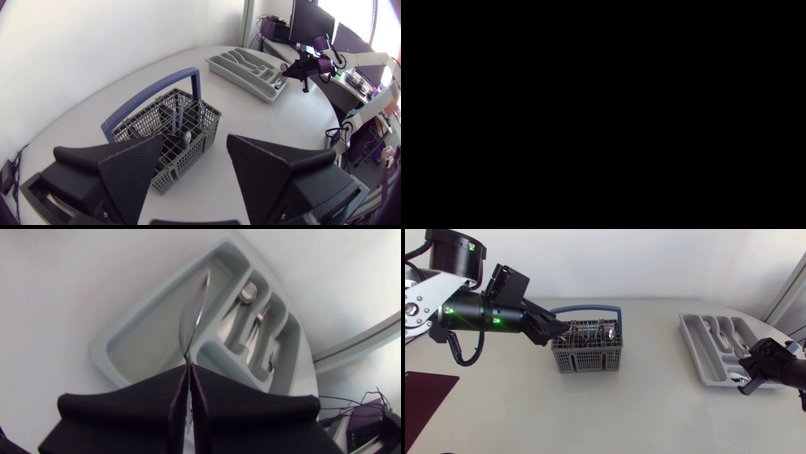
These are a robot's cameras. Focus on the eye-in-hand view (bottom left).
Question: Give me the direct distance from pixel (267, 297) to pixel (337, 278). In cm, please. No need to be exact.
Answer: approx. 43 cm

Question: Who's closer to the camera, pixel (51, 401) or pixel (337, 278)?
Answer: pixel (51, 401)

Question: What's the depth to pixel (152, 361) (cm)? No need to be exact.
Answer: approx. 23 cm

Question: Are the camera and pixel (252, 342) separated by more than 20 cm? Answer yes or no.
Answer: yes

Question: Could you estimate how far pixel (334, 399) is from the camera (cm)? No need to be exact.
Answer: approx. 86 cm

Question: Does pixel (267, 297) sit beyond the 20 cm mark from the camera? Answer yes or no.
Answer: yes

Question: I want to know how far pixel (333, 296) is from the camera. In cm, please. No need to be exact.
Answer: approx. 58 cm

